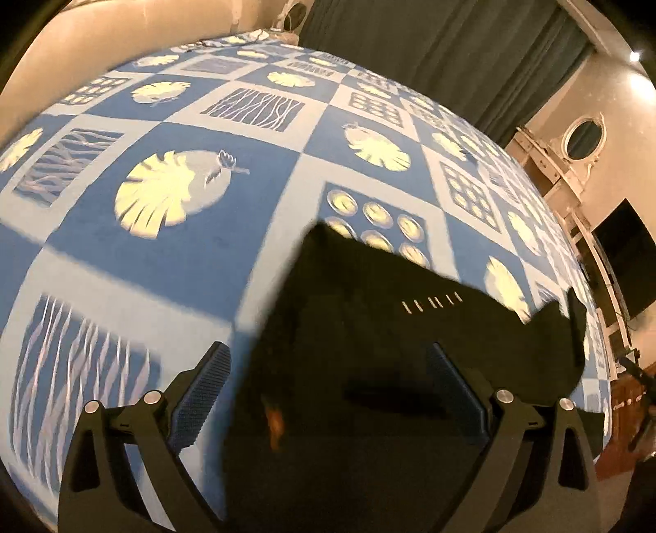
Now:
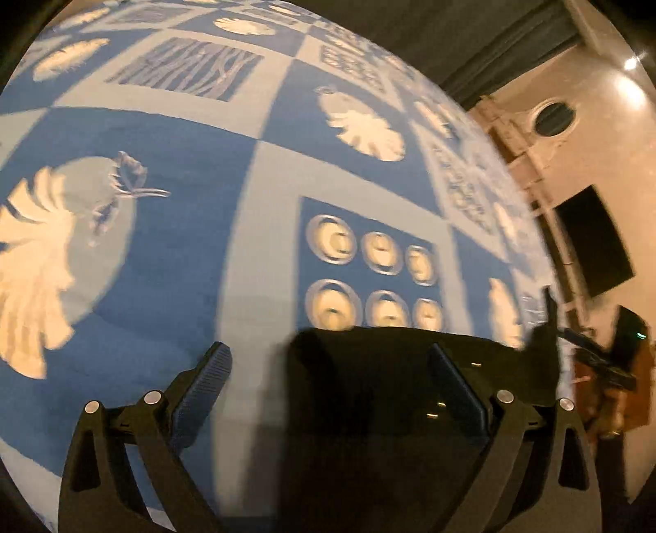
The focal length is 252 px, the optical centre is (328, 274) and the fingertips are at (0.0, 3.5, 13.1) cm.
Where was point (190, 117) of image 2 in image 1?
[259, 138]
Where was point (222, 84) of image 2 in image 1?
[278, 121]
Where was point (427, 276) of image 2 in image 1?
[416, 235]
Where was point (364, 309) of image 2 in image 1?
[359, 237]
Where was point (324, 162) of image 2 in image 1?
[344, 166]
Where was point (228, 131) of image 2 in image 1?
[282, 147]
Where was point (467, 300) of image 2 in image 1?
[457, 260]
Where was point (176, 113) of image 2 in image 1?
[250, 135]
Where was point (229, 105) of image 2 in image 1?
[283, 134]
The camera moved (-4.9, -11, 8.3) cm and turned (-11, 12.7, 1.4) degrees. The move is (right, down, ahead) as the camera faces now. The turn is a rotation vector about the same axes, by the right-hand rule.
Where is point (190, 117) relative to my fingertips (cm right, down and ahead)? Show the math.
Match in image 1: (259, 138)
Lens distortion: significant, but it mostly cancels in the depth
Without the rotation = (259, 138) rotated by (11, -12.7, -1.4) degrees = (173, 51)
Parallax in y = 51 − 117 = -66 px
Pixels from centre = 51 − 274 = -223 px
Depth = (focal length × move down − pixels from centre × move ahead) / parallax = (252 × (-11) − (-223) × 8.3) / (-66) = (-2772 − (-1850.9)) / (-66) = -921.1 / (-66) = 14.0 cm
Right of the camera ≈ -10.4 cm
Down from the camera ≈ -11.7 cm
Offset = (right, down, depth) − fingertips = (-10.4, -11.7, 14.0) − (0.0, 3.5, 13.1) = (-10.4, -15.2, 0.9) cm
Between the fingers? no
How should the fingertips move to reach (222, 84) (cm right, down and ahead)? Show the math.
Match in image 1: (278, 121)
Lens distortion: too large to triangulate
Depth by eye ≈ 18.0 cm
Right of the camera ≈ -10.5 cm
Down from the camera ≈ -18.9 cm
Offset = (right, down, depth) − fingertips = (-10.5, -18.9, 18.0) − (0.0, 3.5, 13.1) = (-10.5, -22.4, 4.9) cm
Between the fingers? no
